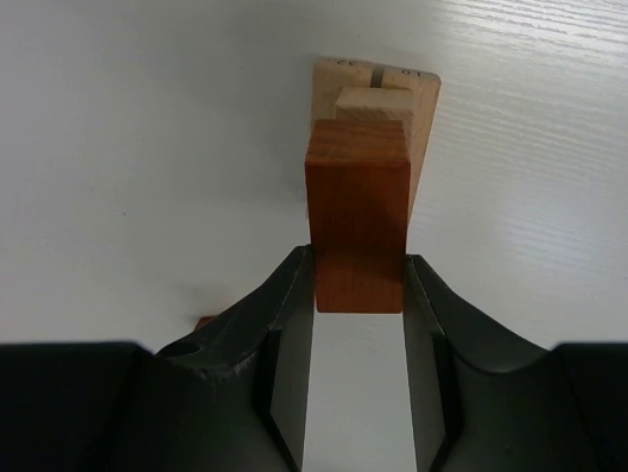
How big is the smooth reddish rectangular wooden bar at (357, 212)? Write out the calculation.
Real span ≈ 6.3 cm
Endpoints: (357, 121), (357, 312)
Apparent span = 312 - 121 = 191 px
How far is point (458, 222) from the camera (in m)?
0.235
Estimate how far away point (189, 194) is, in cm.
23.9
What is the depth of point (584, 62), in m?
0.196
